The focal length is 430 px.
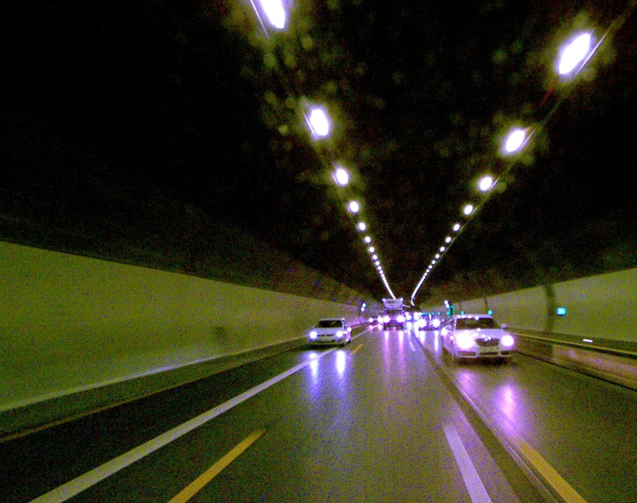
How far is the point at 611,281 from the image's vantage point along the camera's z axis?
1686 cm

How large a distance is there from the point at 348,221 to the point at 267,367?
1318 cm

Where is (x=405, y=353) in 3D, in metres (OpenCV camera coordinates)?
(3.52, 4.01, 16.26)

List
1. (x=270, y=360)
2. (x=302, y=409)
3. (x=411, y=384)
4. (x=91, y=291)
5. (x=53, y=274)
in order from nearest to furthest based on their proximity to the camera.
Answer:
(x=302, y=409) < (x=411, y=384) < (x=53, y=274) < (x=91, y=291) < (x=270, y=360)

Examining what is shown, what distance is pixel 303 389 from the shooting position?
9587mm

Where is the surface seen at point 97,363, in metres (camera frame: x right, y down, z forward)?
(-5.00, 2.68, 10.85)

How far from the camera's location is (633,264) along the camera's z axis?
1493cm

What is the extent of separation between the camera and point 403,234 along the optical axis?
35.3 meters

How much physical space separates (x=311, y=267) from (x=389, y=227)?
657 cm

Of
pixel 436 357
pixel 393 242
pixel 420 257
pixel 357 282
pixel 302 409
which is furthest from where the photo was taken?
pixel 357 282

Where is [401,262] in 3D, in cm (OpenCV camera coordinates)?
(1083, 129, 5354)

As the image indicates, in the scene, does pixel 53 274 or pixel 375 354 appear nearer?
pixel 53 274

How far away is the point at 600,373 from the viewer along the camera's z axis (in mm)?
7764

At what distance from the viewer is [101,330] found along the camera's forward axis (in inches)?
445

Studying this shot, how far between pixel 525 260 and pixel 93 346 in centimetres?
2436

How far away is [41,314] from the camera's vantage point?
9.68 meters

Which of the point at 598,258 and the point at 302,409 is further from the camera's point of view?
the point at 598,258

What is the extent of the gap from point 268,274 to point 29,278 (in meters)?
13.3

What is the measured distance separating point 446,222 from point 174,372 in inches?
840

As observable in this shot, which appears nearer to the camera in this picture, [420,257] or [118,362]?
[118,362]

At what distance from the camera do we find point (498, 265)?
3226cm

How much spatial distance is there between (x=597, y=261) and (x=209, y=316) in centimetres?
1679

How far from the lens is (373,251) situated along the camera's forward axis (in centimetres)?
3788
